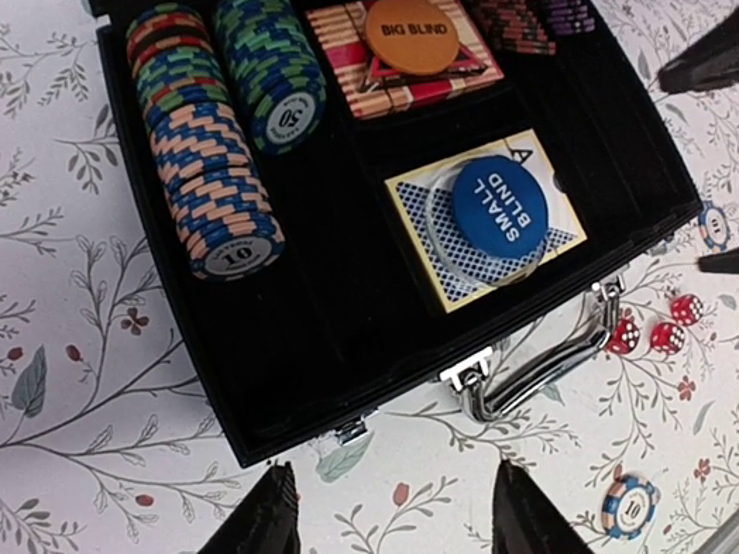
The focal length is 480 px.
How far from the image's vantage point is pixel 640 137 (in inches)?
10.33

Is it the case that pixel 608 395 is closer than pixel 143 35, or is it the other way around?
pixel 143 35

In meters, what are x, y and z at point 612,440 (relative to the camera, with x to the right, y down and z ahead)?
(0.138, 0.097, 0.242)

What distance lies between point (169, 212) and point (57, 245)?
6.7 cm

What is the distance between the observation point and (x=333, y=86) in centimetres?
21.5

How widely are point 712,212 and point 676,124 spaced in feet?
0.24

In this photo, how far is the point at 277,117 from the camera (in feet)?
0.64

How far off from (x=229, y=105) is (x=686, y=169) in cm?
26.7

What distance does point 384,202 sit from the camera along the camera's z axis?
0.680 ft

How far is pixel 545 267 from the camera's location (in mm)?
220

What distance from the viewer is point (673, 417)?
0.840ft

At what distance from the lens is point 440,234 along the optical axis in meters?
0.21

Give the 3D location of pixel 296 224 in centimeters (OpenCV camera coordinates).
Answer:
(-3.2, -2.3, 20.9)

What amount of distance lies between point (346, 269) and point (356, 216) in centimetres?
2.5

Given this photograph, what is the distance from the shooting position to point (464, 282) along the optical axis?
208 mm

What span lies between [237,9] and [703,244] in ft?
1.09

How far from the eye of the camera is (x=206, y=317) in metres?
0.18

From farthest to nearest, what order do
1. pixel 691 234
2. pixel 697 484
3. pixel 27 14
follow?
1. pixel 691 234
2. pixel 697 484
3. pixel 27 14

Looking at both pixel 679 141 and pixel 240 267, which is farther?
pixel 679 141

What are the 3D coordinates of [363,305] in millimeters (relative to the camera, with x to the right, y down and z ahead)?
(-3, 12, 209)

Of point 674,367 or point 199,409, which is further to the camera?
point 674,367

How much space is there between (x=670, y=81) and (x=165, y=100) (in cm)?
18.9

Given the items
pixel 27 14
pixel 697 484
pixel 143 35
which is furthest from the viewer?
pixel 697 484
